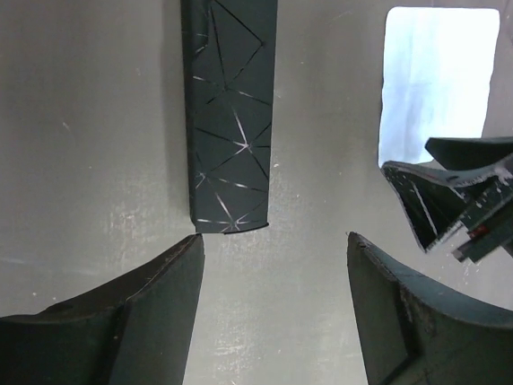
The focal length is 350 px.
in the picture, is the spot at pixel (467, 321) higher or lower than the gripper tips lower
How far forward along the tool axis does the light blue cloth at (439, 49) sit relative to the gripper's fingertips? 22.1 centimeters
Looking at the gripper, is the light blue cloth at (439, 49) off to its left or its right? right
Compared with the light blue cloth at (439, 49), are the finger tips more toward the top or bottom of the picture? bottom
